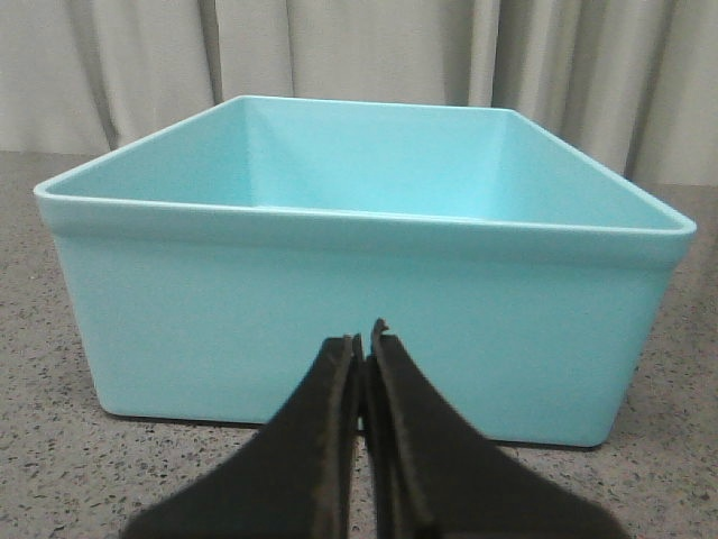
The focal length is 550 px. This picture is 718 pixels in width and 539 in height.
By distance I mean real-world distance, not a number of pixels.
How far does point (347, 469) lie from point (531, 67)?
25.02 inches

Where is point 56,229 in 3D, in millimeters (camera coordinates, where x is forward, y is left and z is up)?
(196, 107, 5)

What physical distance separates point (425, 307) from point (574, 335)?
2.22 inches

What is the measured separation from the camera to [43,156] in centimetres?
65.7

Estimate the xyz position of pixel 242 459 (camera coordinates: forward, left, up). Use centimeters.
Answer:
(7.1, 1.5, -2.7)

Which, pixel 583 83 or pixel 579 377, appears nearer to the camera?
pixel 579 377

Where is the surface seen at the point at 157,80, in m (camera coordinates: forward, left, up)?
(0.628, 0.229, 0.186)

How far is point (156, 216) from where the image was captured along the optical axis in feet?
0.625

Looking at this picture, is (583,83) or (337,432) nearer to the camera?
(337,432)

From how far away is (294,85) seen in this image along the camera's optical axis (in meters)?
0.664

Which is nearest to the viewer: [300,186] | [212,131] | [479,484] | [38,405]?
[479,484]

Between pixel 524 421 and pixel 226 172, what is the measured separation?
0.291 meters

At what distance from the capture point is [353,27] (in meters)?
0.627

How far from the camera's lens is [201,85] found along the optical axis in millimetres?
637

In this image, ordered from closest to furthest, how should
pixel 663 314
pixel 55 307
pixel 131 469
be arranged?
pixel 131 469, pixel 55 307, pixel 663 314

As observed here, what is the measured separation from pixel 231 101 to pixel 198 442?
291 mm

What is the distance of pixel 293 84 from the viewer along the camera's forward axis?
659mm

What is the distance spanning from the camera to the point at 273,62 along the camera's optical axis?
24.66 inches

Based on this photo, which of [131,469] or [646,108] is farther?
[646,108]

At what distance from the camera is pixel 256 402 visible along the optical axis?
227mm

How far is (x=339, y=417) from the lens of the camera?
0.281 feet

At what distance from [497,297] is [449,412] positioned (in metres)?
0.121

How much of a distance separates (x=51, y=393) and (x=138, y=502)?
8.4 centimetres
